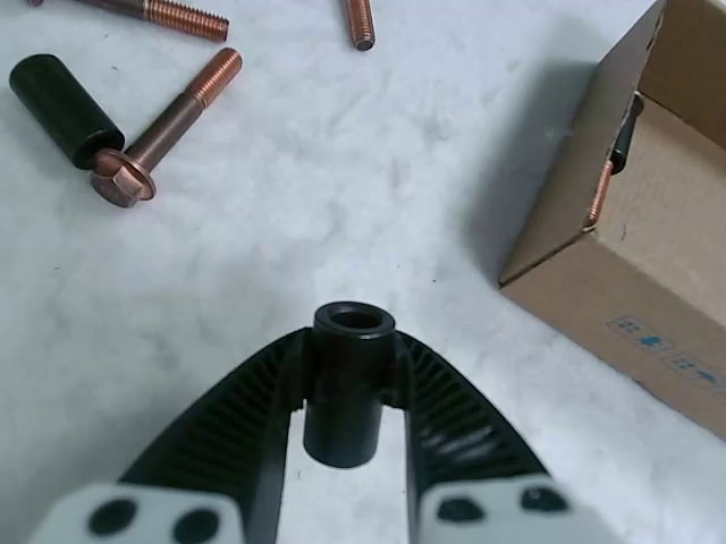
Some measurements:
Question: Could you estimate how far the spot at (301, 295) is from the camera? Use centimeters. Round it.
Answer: Somewhere near 17 centimeters.

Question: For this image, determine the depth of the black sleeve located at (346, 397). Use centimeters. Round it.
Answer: About 12 centimeters from the camera.

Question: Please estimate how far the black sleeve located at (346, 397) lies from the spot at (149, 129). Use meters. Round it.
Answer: Close to 0.11 meters.

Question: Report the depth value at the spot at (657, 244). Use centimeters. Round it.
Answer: Estimated at 22 centimeters.

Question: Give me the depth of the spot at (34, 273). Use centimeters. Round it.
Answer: Around 15 centimeters.

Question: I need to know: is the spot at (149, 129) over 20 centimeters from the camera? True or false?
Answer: False

